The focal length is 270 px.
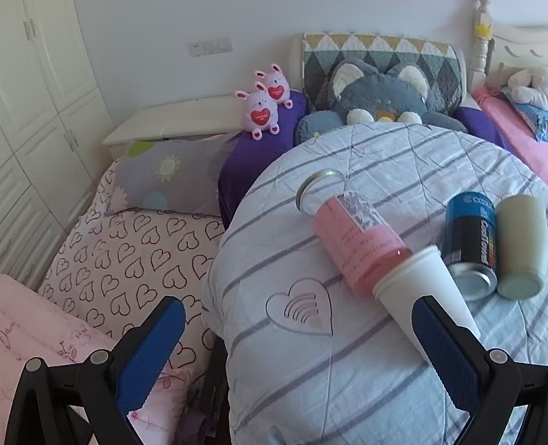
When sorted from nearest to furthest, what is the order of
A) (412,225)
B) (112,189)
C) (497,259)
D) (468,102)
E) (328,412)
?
(328,412), (497,259), (412,225), (468,102), (112,189)

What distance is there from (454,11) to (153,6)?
1.489 meters

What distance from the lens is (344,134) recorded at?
46.6 centimetres

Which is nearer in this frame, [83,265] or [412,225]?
[412,225]

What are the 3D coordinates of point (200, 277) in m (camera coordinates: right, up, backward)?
(-0.229, -0.168, -0.821)

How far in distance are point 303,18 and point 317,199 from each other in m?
1.089

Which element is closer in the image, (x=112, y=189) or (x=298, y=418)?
(x=298, y=418)

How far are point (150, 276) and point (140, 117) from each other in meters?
1.067

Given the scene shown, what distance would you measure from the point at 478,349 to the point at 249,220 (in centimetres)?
30.9

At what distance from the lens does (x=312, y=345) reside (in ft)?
0.758

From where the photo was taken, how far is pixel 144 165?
1067 mm

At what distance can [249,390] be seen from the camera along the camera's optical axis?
0.767 feet

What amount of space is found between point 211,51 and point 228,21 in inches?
7.57

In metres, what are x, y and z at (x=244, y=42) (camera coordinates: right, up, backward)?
(-0.164, 0.879, -1.133)

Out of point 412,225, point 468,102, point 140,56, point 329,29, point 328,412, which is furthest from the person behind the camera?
point 140,56

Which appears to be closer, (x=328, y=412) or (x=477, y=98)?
(x=328, y=412)

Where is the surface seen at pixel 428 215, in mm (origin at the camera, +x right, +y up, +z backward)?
(198, 9, -314)

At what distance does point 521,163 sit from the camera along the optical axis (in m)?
0.355

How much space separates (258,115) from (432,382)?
747 mm

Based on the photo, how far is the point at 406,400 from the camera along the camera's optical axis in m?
0.178

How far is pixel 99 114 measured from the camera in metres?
1.539

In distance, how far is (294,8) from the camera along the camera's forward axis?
0.958m

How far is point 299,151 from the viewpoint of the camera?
0.448 metres
